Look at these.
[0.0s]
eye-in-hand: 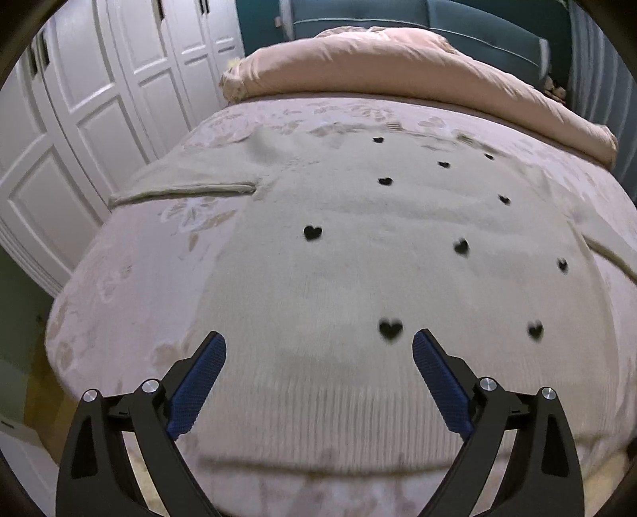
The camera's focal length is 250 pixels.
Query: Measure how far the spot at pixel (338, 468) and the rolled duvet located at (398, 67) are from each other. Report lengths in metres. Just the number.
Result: 0.861
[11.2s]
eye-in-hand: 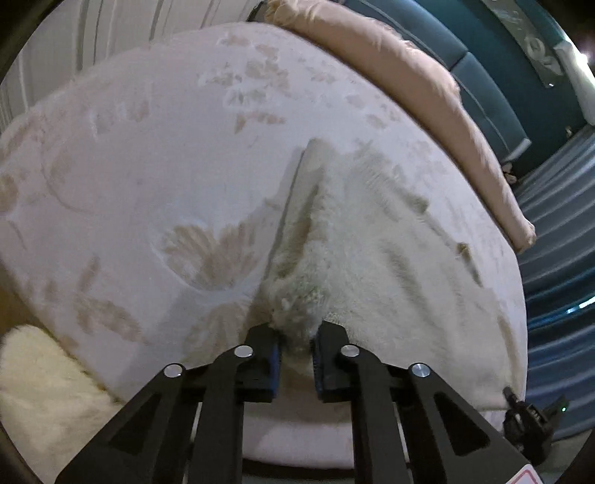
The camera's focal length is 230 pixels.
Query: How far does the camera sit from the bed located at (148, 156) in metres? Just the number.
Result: 0.143
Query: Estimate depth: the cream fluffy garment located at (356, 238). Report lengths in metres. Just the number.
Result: 0.220
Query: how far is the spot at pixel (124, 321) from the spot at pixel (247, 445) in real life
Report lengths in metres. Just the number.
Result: 0.113
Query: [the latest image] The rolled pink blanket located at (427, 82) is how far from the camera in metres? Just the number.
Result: 0.540
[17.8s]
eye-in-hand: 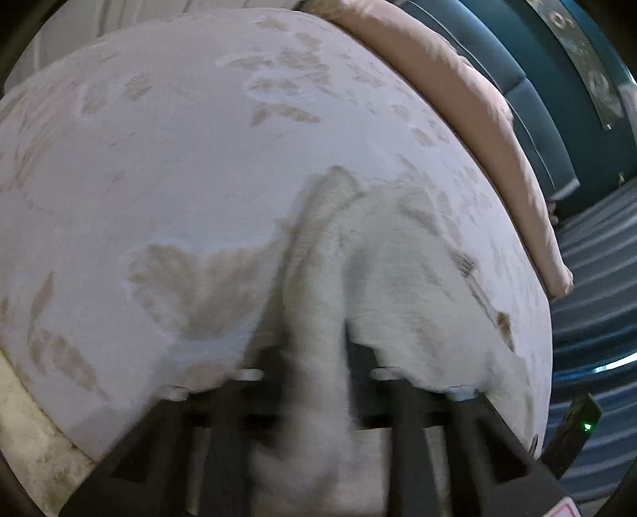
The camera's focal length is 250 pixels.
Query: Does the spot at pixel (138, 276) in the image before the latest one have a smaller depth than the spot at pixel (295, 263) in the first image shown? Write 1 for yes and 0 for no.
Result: 1
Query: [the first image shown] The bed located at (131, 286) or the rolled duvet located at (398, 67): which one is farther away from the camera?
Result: rolled duvet
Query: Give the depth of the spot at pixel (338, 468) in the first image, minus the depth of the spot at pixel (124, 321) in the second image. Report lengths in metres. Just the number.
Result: 0.033
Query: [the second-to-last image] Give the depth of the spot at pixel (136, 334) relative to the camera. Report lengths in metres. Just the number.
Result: 0.104
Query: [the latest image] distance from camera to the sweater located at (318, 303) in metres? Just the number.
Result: 0.122
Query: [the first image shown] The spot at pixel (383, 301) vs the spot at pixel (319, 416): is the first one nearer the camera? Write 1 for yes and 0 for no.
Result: 0
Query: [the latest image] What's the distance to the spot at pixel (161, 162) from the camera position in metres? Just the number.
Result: 0.112
